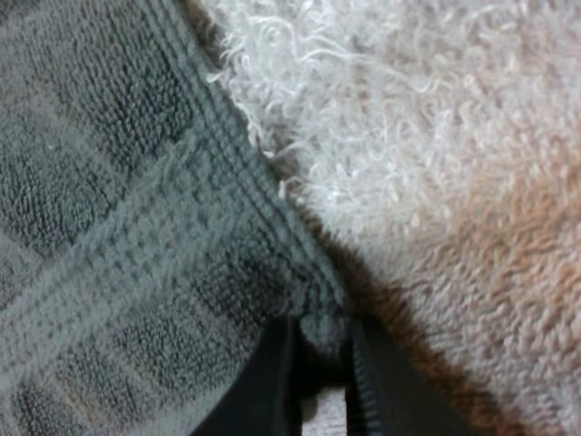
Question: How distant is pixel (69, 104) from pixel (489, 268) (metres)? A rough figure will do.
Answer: 0.12

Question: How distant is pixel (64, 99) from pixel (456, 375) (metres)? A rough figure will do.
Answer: 0.12

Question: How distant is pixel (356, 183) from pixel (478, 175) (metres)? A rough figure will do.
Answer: 0.02

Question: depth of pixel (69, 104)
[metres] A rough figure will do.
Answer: 0.15

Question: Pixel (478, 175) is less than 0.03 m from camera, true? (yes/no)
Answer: No

